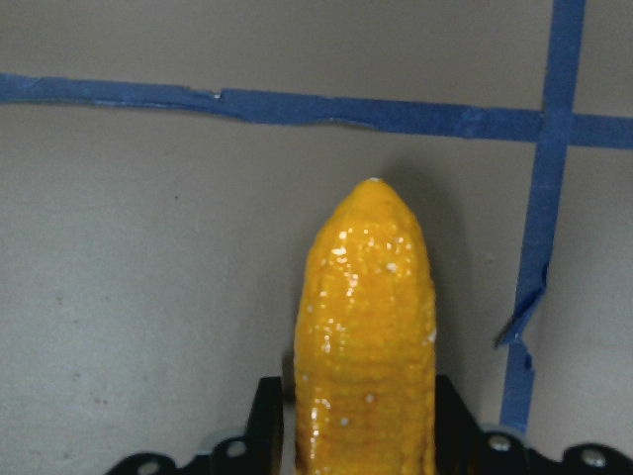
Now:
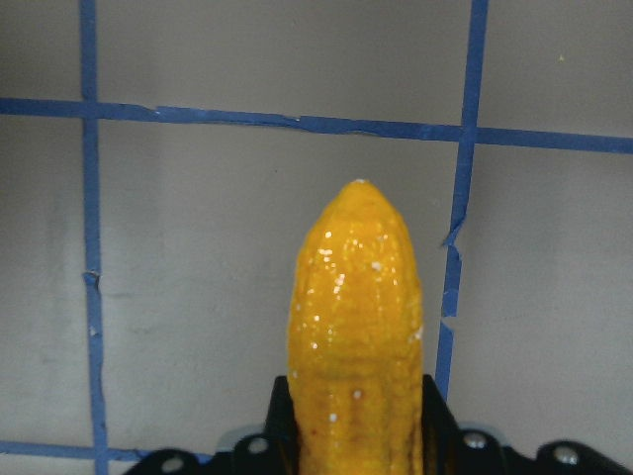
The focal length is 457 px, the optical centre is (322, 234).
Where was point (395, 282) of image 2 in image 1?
moved
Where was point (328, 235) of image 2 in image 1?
moved
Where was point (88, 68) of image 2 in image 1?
out of view
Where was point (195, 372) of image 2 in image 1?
out of view
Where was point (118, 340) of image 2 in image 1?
out of view
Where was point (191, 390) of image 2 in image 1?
out of view
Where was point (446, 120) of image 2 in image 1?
[513, 99]
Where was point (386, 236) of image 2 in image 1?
moved
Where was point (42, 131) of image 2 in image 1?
out of view
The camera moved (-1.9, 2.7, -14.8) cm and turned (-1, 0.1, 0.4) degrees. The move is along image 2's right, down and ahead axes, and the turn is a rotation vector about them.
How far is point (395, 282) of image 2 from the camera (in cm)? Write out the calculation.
Match in image 1: it moved, so can't triangulate
Depth ≈ 12.8 cm
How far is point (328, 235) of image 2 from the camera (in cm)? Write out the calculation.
Match in image 1: it moved, so can't triangulate
Depth ≈ 13.3 cm
